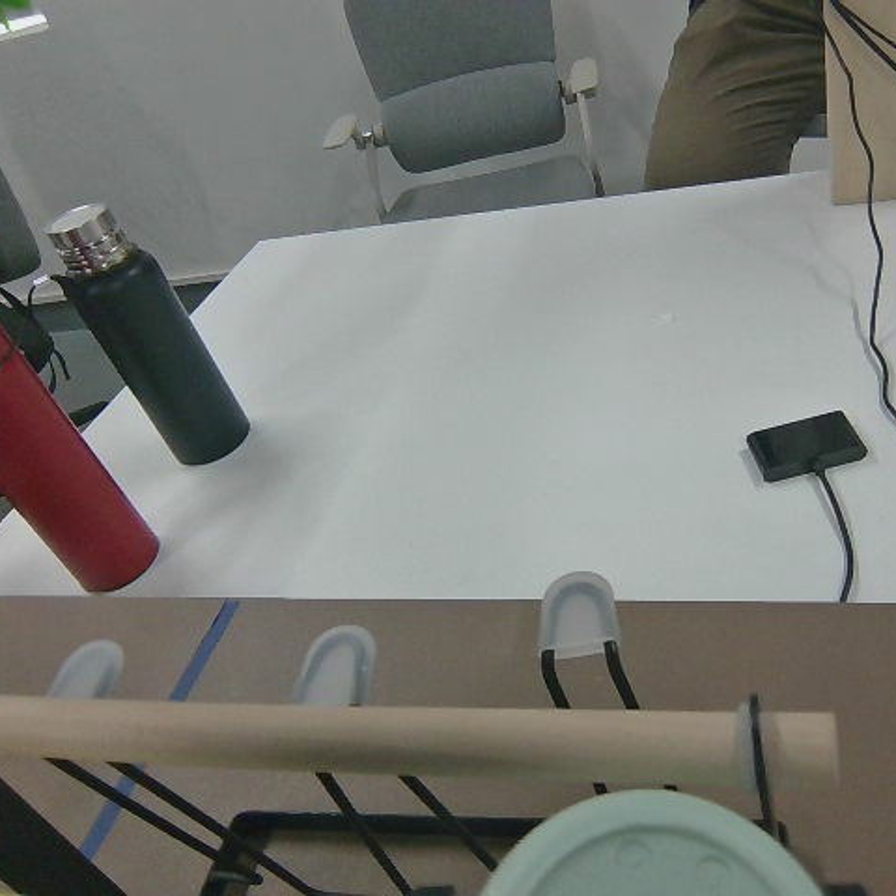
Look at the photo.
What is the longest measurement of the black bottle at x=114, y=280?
Approximately 232mm.
